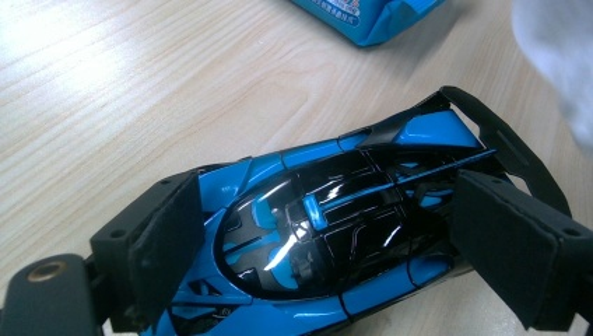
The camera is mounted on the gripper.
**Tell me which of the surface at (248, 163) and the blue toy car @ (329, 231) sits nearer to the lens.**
The blue toy car @ (329, 231)

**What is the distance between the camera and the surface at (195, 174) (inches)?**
3.5in

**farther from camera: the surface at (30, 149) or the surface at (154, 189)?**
The surface at (30, 149)

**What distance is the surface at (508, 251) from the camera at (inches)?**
2.7in

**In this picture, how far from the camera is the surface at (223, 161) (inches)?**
5.6in

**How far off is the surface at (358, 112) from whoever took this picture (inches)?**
6.5in

